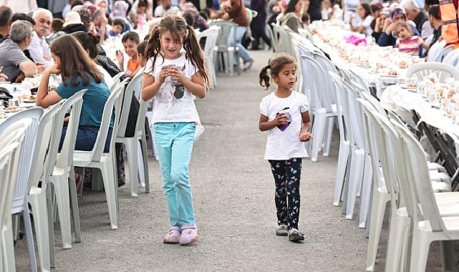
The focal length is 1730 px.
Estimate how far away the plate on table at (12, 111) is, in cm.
1102.0
